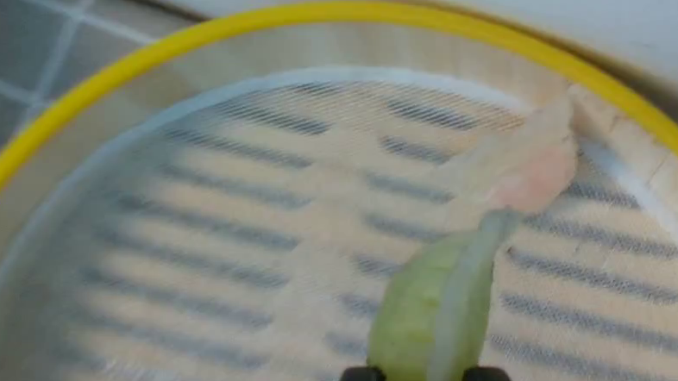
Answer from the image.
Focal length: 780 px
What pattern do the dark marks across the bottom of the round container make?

They form rows of roughly parallel dark stripes.

In this picture, how far from the camera is the surface at (12, 326)?

0.27 metres.

Give the depth of the translucent liner located at (173, 262) relative to the camera.

0.26 metres.

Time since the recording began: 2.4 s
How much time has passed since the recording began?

2.4 seconds have passed since the recording began.

I'd like the distance from the camera to the surface at (296, 313).

0.25 metres.

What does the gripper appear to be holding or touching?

A pale green object with a whitish strip

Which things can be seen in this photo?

Round yellow-rimmed container, mesh-like liner, green object, pale pinkish piece, tiled surface

